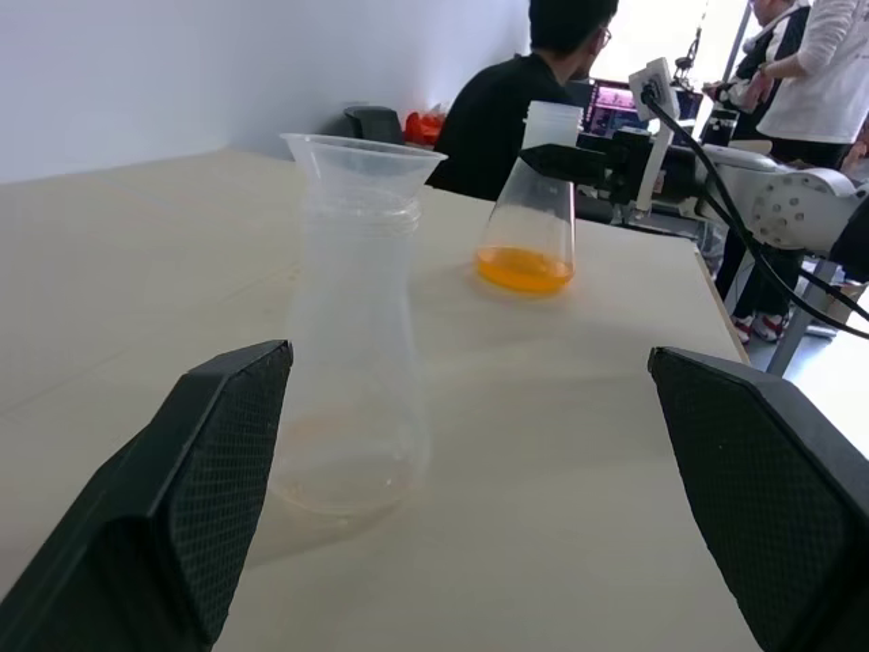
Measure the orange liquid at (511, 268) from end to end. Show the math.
Real size ≈ 8.2 cm
Endpoints: (476, 261), (569, 280)
Size in the image = √((569 − 476)² + (280 − 261)²) = 95 px
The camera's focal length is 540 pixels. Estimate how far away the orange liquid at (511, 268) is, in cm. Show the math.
Depth = focal length × real size / size in the image = 540 × 8.2 / 95 = 46.6 cm
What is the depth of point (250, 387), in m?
0.08
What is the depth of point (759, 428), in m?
0.07
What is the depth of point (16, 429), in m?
0.25
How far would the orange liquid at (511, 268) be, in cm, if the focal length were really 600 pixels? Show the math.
Depth = focal length × real size / size in the image = 600 × 8.2 / 95 = 51.8 cm
